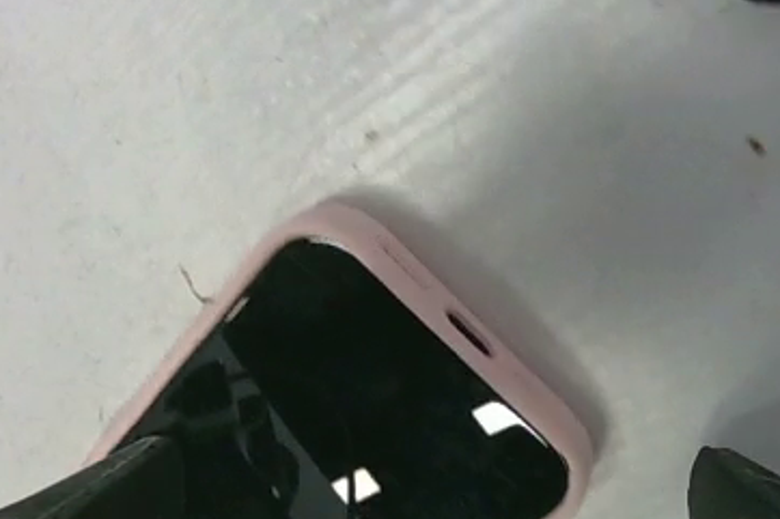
Q1. How far do the fingertips need to slide left or right to match up with the pink phone case at (x=335, y=222)? Use cm.
A1. Left: 1.8 cm.

Q2. What is the distance between the camera and the pink phone case at (x=335, y=222)? Use cm.
A2. About 15.2 cm.

